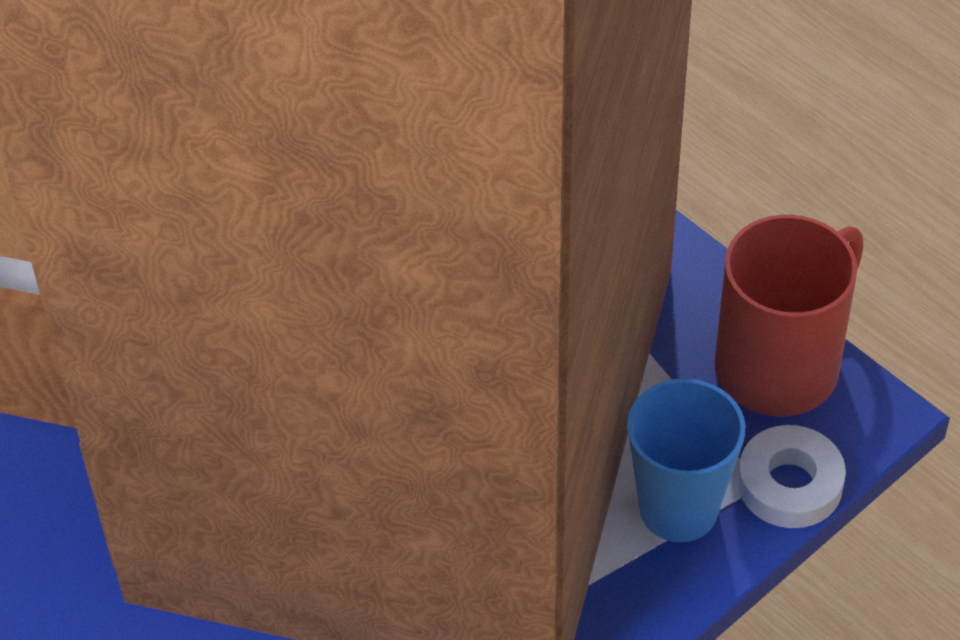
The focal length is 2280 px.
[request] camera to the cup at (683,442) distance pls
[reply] 1.51 m
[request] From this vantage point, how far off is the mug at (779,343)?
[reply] 1.50 m
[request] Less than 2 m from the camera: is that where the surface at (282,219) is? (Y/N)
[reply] Y
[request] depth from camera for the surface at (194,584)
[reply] 1.44 m
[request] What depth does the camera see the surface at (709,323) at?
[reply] 1.62 m
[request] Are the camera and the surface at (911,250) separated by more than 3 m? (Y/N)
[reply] N
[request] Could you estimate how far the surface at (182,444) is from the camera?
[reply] 1.31 m
